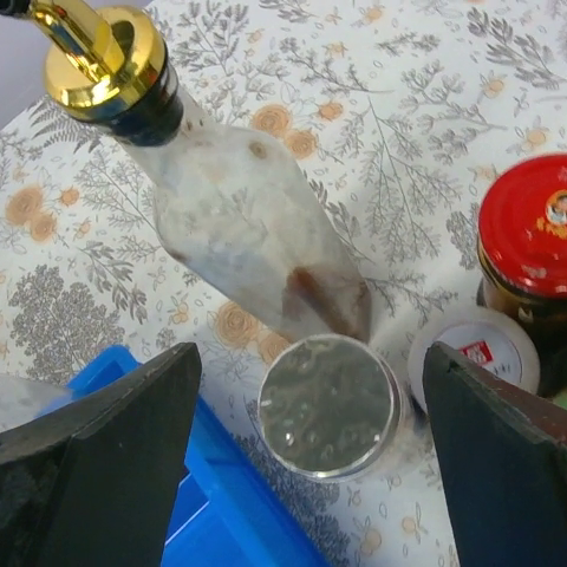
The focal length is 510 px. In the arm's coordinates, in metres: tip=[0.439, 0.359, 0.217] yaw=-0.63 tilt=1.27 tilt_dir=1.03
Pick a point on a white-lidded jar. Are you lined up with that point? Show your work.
White-lidded jar: pixel (471, 330)
Where the gripper would land, going straight down: (351, 388)
Gap right in the picture: about 0.050 m
Gap up in the picture: about 0.035 m
Picture right, in the arm's axes = (cos(yaw), sin(yaw)) = (cos(-0.63), sin(-0.63)) = (0.808, -0.589)
Picture up, in the arm's axes = (-sin(yaw), cos(yaw)) = (0.589, 0.808)
Move = gap right * picture right + gap up * picture up = 0.050 * (0.808, -0.589) + 0.035 * (0.589, 0.808) = (0.061, -0.001) m
Target = tip + move = (0.439, 0.359) + (0.061, -0.001) = (0.500, 0.358) m
Distance to move = sqrt(0.061^2 + (-0.001)^2) = 0.061 m
Lined up (within 0.02 m)? 0.061 >= 0.02, so no
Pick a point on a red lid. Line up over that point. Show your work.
Red lid: pixel (562, 221)
Where the gripper would land, going straight down: (351, 388)
Gap right in the picture: about 0.090 m
Gap up in the picture: about 0.067 m
Picture right, in the arm's axes = (cos(yaw), sin(yaw)) = (cos(-0.63), sin(-0.63)) = (0.808, -0.589)
Picture up, in the arm's axes = (-sin(yaw), cos(yaw)) = (0.589, 0.808)
Move = gap right * picture right + gap up * picture up = 0.090 * (0.808, -0.589) + 0.067 * (0.589, 0.808) = (0.112, 0.001) m
Target = tip + move = (0.439, 0.359) + (0.112, 0.001) = (0.551, 0.360) m
Distance to move = sqrt(0.112^2 + 0.001^2) = 0.112 m
Lined up to begin with (within 0.02 m)? 0.112 >= 0.02, so no
